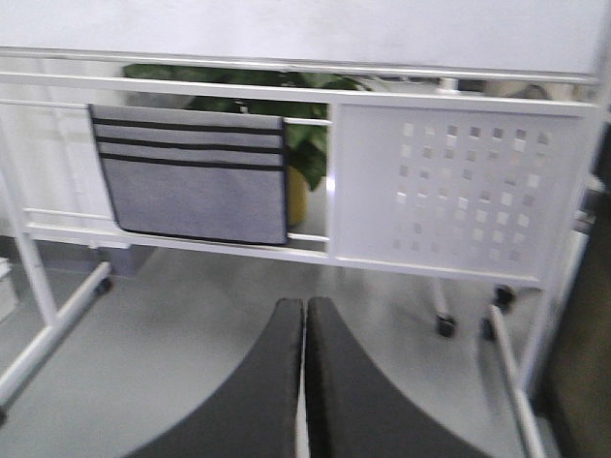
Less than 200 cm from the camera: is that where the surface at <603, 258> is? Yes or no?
yes
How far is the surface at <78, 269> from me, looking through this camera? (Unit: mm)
1647 mm
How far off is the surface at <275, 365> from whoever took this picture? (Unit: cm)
8.5 cm
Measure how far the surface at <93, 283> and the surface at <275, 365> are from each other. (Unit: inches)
63.7 in
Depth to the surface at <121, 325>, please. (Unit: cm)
147.2 cm
